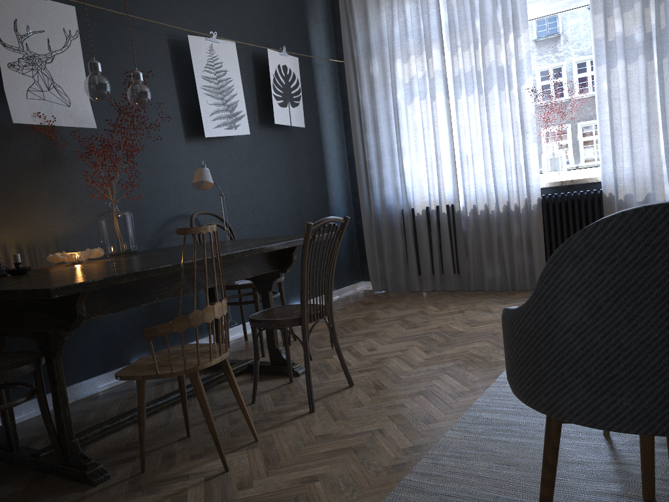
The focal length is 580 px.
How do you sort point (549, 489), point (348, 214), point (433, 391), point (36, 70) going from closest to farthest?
point (549, 489) → point (433, 391) → point (36, 70) → point (348, 214)

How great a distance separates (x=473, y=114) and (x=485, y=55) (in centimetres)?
45

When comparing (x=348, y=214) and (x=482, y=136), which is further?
(x=348, y=214)

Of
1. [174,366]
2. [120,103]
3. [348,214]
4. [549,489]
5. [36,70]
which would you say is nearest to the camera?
[549,489]

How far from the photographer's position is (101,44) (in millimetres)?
3317

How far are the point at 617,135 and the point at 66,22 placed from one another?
3584 mm

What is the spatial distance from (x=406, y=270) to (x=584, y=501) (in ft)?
12.2

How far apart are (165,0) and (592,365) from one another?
3.57 meters

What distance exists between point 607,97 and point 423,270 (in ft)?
6.46

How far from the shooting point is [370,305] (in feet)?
15.6

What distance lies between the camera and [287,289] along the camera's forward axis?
4.68m

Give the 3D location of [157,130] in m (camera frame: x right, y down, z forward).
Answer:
(-1.11, -0.81, 3.63)

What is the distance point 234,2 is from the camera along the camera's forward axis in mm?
4296

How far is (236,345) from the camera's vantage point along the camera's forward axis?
153 inches

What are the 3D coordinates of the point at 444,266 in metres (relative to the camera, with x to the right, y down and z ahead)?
(0.94, 0.05, 4.96)

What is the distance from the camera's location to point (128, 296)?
7.24ft

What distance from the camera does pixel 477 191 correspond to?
470 centimetres

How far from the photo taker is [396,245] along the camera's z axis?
204 inches

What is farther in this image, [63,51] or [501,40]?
[501,40]

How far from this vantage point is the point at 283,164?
15.5 ft

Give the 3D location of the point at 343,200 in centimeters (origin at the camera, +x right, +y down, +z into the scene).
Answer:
(8, -56, 546)

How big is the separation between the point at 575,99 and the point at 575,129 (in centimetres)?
25

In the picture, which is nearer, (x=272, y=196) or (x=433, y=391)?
(x=433, y=391)
